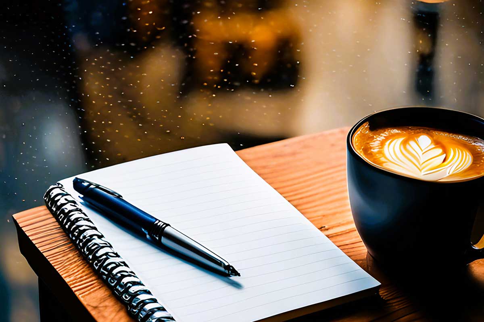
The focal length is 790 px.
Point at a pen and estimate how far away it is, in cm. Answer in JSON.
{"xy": [149, 227], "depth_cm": 51.7}
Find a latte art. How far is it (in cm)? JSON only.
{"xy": [424, 157], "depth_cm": 50.2}
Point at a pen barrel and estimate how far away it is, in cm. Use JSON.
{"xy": [190, 248], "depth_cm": 50.2}
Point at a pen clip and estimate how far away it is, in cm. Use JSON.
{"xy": [103, 188], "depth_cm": 55.2}
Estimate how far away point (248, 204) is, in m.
0.562
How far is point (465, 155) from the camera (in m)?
0.502
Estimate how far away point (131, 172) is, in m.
0.594
